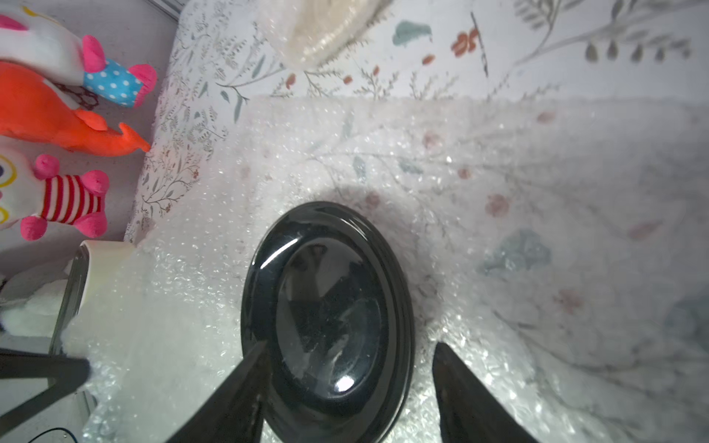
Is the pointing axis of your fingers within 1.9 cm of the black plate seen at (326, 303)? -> no
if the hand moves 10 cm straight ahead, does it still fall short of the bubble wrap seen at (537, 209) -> no
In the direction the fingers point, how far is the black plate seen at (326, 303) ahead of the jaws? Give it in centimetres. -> 6.9 cm
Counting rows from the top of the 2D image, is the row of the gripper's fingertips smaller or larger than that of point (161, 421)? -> smaller
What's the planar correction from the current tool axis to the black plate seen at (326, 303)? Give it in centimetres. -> 1.9 cm left, then 4.1 cm down
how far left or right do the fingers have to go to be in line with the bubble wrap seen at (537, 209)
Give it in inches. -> 3.6 in right
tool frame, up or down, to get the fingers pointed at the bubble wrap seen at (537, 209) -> up
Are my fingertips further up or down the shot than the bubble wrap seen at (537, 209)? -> down
